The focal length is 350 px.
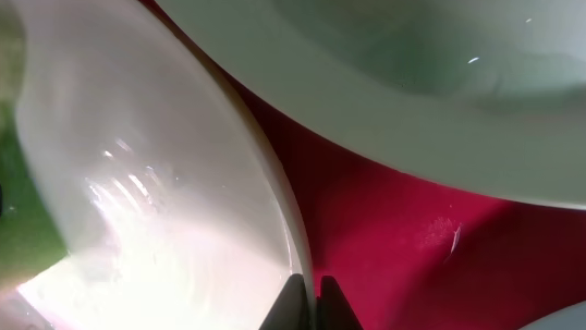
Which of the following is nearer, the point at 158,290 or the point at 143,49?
the point at 143,49

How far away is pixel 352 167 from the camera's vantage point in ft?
0.31

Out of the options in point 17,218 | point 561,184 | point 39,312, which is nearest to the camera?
point 561,184

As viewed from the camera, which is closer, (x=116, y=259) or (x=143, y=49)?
(x=143, y=49)

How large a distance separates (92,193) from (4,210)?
3.6 centimetres

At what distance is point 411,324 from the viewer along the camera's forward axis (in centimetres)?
10.5

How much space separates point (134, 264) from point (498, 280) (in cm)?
12.2

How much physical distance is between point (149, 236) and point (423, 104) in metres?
0.10

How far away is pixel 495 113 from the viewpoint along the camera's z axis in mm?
76

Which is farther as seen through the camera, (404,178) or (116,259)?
(116,259)

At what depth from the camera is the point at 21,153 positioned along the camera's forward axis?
13.2cm

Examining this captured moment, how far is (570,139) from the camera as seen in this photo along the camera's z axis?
0.232 ft

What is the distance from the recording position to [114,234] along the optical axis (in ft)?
0.43

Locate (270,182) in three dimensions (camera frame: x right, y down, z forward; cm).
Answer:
(-0.6, 0.5, 10.1)

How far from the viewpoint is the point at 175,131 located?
0.11 metres

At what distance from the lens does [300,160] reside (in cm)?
9.8

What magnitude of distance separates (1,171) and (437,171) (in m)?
0.15

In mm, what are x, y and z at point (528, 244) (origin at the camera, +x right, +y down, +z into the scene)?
(59, 20, 85)

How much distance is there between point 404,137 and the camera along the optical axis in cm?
7.9

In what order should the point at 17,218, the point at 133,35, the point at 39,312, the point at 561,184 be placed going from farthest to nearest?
the point at 39,312
the point at 17,218
the point at 133,35
the point at 561,184

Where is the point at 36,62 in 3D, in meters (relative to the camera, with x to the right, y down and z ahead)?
(-0.081, -0.032, 0.115)

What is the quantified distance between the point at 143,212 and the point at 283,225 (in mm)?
51

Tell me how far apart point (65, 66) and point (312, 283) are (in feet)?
0.33
